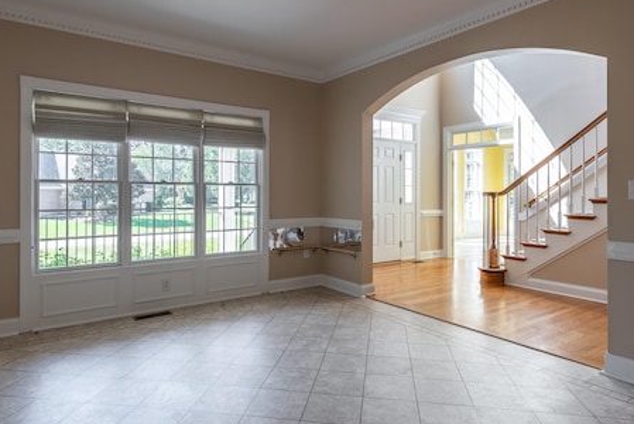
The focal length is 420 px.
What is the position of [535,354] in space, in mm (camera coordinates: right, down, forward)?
(1733, 1118, 3350)

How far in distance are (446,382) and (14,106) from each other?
424 centimetres

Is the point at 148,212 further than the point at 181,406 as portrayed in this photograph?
Yes

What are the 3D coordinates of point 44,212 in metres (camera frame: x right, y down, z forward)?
(-2.55, 0.00, 3.94)

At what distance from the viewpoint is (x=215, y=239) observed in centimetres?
498

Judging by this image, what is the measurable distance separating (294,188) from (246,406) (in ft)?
10.9

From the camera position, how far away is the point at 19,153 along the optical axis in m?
3.77

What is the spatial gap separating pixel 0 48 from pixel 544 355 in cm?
526

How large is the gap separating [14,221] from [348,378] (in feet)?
10.6

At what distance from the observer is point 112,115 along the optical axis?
4170mm

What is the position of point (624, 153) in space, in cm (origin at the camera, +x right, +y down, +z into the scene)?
(210, -40, 284)

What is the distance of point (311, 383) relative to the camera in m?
2.86

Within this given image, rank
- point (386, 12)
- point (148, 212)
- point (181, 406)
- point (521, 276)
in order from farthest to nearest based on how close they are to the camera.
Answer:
point (521, 276) > point (148, 212) > point (386, 12) > point (181, 406)

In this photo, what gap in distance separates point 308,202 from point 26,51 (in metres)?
3.44

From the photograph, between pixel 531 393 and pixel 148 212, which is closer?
pixel 531 393

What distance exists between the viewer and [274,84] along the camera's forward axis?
5306mm

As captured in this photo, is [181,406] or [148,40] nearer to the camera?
[181,406]

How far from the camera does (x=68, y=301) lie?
407cm

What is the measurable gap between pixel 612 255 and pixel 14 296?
4.89 m

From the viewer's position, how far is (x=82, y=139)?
4040 mm

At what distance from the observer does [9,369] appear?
3.08 meters

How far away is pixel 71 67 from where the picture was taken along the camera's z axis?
3.99 meters

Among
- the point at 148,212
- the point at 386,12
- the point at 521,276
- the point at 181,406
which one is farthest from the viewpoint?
the point at 521,276
